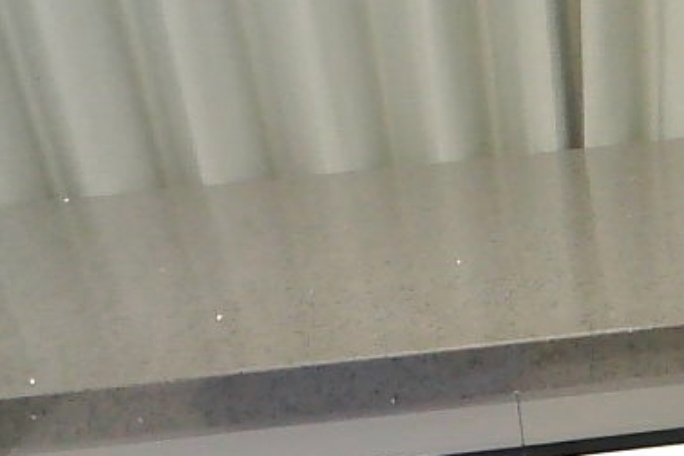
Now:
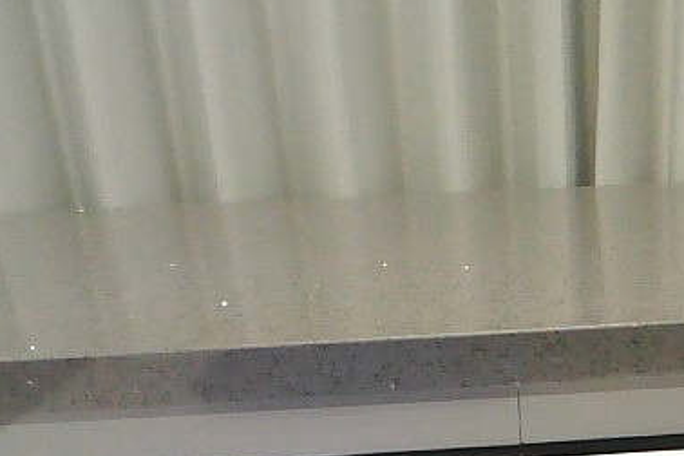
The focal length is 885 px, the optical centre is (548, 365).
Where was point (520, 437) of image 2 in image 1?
[521, 439]
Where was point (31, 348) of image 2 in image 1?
[31, 382]
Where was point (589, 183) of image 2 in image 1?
[578, 145]
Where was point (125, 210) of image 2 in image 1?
[110, 199]
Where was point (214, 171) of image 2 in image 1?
[196, 153]
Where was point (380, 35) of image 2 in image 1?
[356, 3]
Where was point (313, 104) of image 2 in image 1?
[292, 79]
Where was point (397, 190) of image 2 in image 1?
[383, 163]
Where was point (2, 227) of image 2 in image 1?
out of view
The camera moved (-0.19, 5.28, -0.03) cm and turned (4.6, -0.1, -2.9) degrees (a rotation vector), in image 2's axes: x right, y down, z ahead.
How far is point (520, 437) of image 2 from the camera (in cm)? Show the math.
Match in image 1: (521, 439)
Lens distortion: small
Without the rotation = (521, 439) rotated by (-4.6, 0.1, 2.9) degrees = (517, 510)
Shift in y = 510 - 437 = 73 px
Pixels from centre = 510 - 365 = 145 px
Depth = (focal length * move down - pixels from centre * move ahead) / shift = (885 * 5.28 - 145 * (-0.03)) / 73 = (4672.8 - (-4.35)) / 73 = 4677.15 / 73 = 64.1 cm
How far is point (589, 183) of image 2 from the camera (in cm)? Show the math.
Match in image 1: (578, 145)
Lens distortion: small
Without the rotation = (578, 145) rotated by (-4.6, 0.1, 2.9) degrees = (588, 221)
Shift in y = 221 - 183 = 38 px
Pixels from centre = 221 - 365 = -144 px
Depth = (focal length * move down - pixels from centre * move ahead) / shift = (885 * 5.28 - (-144) * (-0.03)) / 38 = (4672.8 - 4.32) / 38 = 4668.48 / 38 = 122.9 cm
